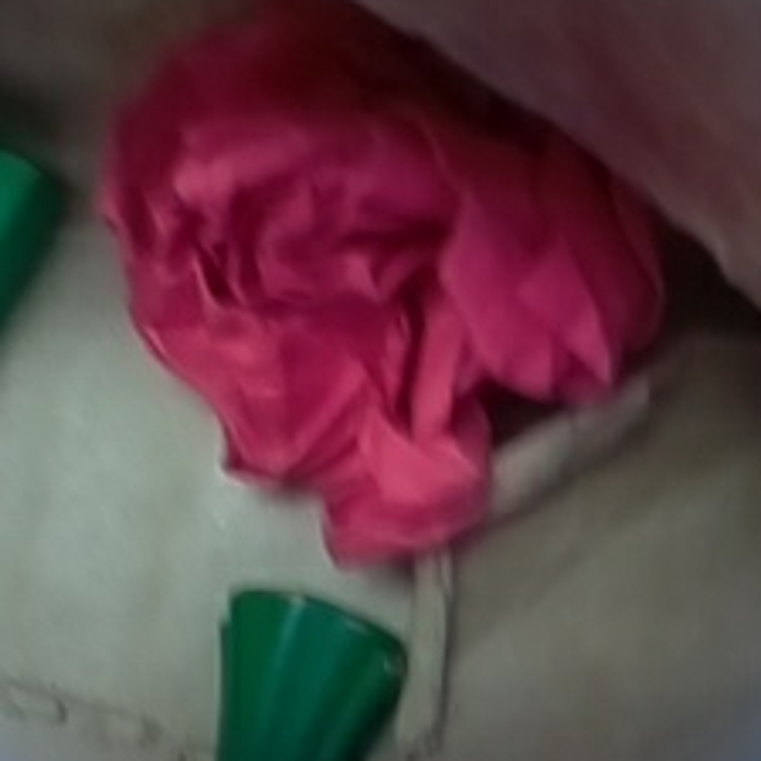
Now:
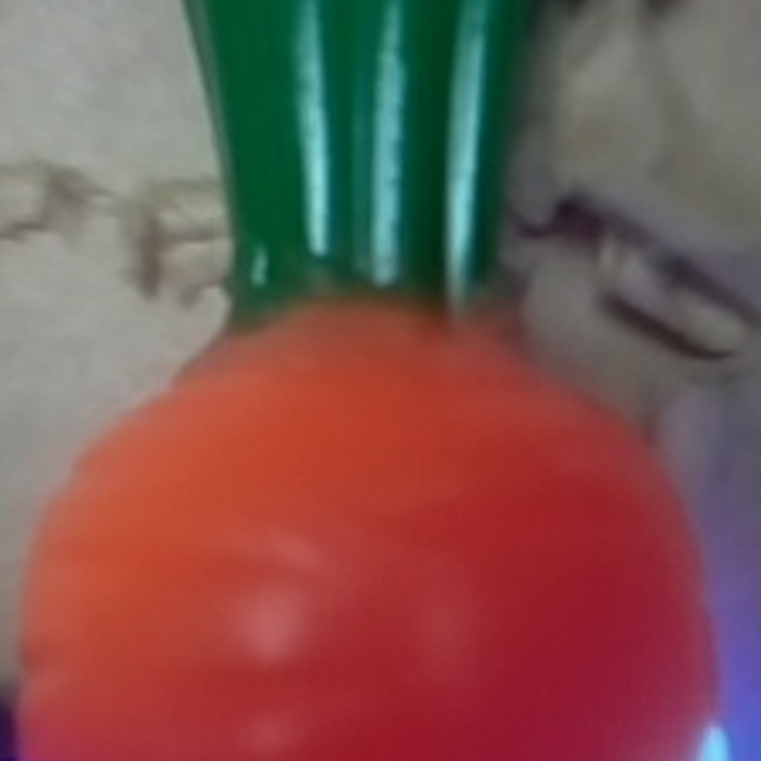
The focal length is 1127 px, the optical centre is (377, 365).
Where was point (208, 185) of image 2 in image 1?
[210, 756]
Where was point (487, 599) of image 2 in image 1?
out of view
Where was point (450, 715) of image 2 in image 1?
out of view
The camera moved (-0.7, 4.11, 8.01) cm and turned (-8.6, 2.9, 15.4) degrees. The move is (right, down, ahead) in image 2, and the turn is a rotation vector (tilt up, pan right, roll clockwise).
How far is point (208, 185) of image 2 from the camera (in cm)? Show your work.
Match in image 1: (210, 756)
Lens distortion: small
Without the rotation = (210, 756) rotated by (8.6, -2.9, -15.4) degrees = (244, 614)
Shift in y = 614 − 185 = 429 px
Pixels from centre = 614 − 365 = 249 px
Depth = (focal length × move down − pixels from centre × move ahead) ÷ shift = (1127 × 4.11 − 249 × 8.01) ÷ 429 = (4631.97 − 1994.49) ÷ 429 = 2637.48 ÷ 429 = 6.1 cm
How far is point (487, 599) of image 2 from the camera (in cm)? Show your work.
Match in image 1: out of view, so can't triangulate
Depth by eye ≈ 3.9 cm
